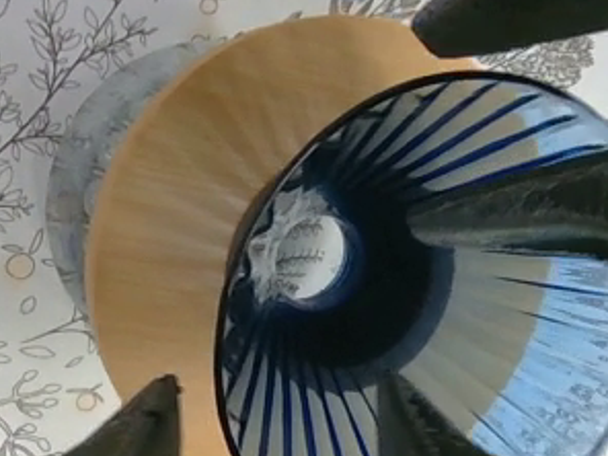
From this vantage point, how far off is the coffee filter at (543, 342)?
About 19.1 cm.

The spot at (29, 13) is how far from the camera?
About 25.6 cm.

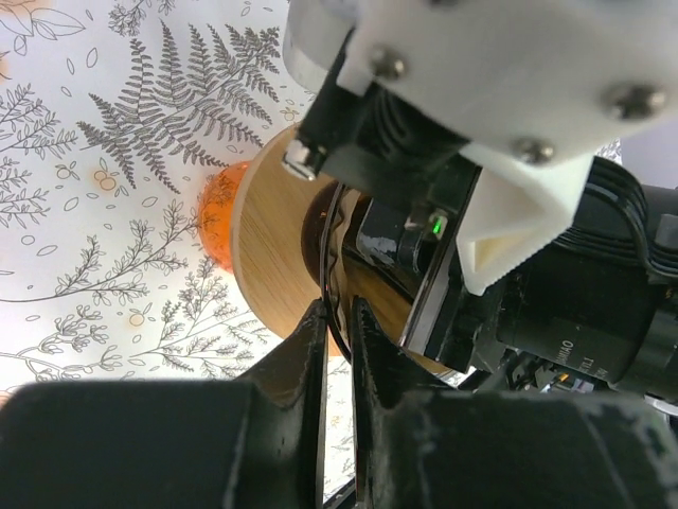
From this vantage point, how far off is the spot at (311, 285)?
About 19.3 cm.

The spot at (203, 343) is how far from the camera?
About 31.5 cm.

